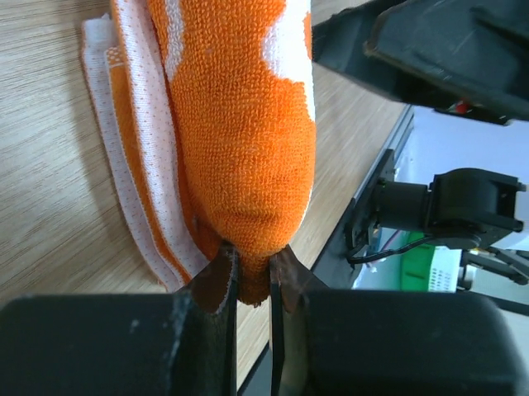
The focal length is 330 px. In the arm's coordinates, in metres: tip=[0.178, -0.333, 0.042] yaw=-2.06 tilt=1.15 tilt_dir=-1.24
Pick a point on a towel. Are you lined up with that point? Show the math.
Towel: at (201, 84)
Spot straight below the gripper: (201, 229)
Gap right in the picture ≈ -0.037 m
Gap up in the picture ≈ 0.062 m
Picture right, in the arm's axes = (cos(yaw), sin(yaw)) = (cos(-2.06), sin(-2.06)) = (-0.470, -0.883)
Picture up, in the arm's axes = (-sin(yaw), cos(yaw)) = (0.883, -0.470)
Move = gap right · picture right + gap up · picture up = -0.037 · (-0.470, -0.883) + 0.062 · (0.883, -0.470) = (0.072, 0.004) m
Target = tip + move = (0.178, -0.333) + (0.072, 0.004) = (0.250, -0.329) m
Length of the move = √(0.072² + 0.004²) = 0.072 m
Lined up (within 0.02 m)? 0.072 ≥ 0.02, so no
